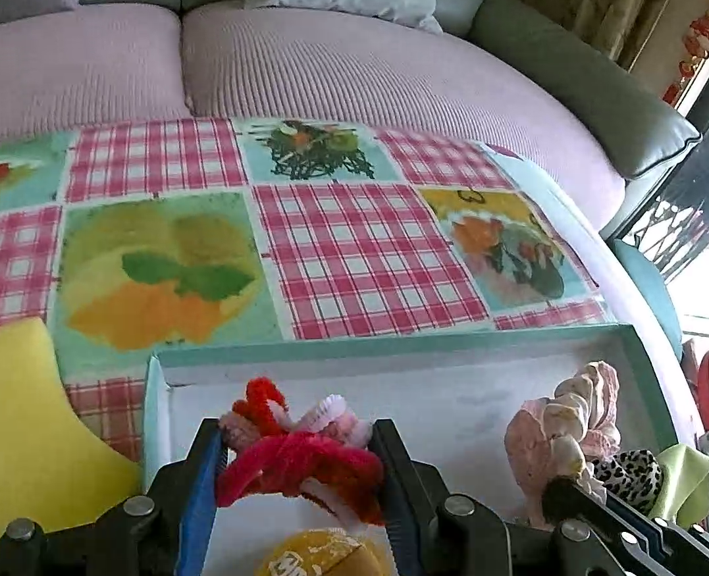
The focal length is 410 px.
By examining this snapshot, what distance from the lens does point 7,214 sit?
0.183 metres

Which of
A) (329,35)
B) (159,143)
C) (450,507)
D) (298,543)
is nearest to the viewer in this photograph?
(450,507)

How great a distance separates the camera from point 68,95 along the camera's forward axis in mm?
290

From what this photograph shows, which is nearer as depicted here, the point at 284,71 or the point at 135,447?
the point at 135,447

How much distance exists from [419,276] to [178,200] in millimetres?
156

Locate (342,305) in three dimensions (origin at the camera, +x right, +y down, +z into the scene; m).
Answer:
(-0.006, 0.009, 0.216)

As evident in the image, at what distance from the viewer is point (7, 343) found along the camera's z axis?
11.4cm

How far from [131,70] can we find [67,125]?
0.437 feet

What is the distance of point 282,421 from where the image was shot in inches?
4.24

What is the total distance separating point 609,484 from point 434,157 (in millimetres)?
289

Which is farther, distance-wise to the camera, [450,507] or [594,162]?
[594,162]

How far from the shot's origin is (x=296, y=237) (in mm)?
237

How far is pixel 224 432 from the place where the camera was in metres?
0.104

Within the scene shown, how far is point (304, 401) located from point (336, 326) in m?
0.049

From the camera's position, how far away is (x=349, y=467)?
3.83 inches

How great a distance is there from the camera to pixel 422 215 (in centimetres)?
28.4

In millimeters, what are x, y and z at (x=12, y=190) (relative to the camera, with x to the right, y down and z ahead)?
(-224, -74, 194)

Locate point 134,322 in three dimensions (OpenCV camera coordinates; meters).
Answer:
(-0.104, 0.015, 0.172)

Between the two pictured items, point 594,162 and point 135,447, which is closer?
point 135,447

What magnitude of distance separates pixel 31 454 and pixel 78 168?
0.205m

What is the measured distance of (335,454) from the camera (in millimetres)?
98

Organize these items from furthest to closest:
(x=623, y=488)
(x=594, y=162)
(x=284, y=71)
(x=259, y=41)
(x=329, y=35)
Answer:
(x=594, y=162) → (x=329, y=35) → (x=259, y=41) → (x=284, y=71) → (x=623, y=488)

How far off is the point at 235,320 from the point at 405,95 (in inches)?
14.71
